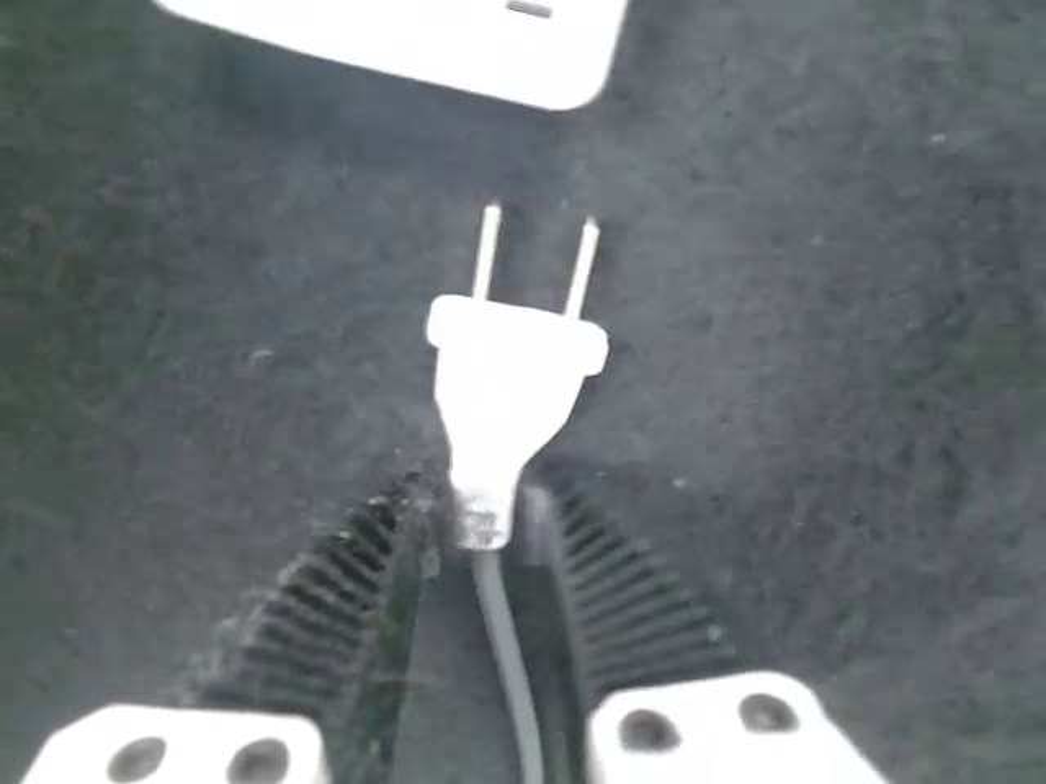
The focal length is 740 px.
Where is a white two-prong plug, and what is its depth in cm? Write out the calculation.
Location: (514, 363)
Edge pixels: (435, 381), (602, 368)
Size in pixels = √((602 - 435)² + (381 - 368)²) = 168 px
True size ≈ 2.5 cm
Distance from the camera = focal length · true size / size in pixels = 740 · 2.5 / 168 = 11.0 cm
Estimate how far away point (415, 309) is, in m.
0.107
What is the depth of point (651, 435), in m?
0.114
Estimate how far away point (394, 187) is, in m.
0.101
